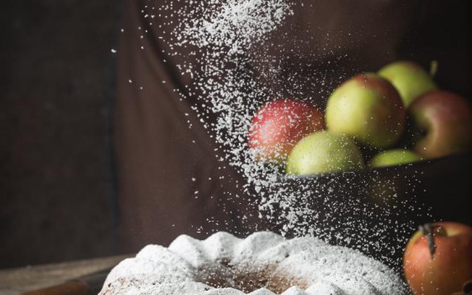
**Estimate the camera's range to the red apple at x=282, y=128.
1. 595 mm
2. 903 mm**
2

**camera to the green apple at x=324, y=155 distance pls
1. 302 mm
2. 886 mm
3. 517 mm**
2

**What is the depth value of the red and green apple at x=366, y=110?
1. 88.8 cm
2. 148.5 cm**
1

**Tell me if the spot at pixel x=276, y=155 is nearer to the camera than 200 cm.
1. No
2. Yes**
2

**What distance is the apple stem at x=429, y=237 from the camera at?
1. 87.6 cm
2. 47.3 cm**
1

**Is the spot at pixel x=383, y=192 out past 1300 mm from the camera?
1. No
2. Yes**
1

